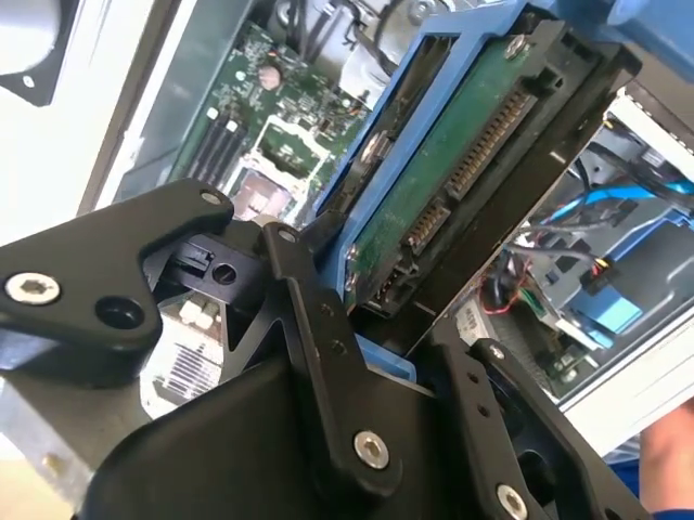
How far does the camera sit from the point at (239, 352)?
The point at (239, 352) sits about 10.1 cm away.
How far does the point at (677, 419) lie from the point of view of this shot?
86.4 cm.
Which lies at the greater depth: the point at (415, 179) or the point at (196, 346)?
The point at (196, 346).
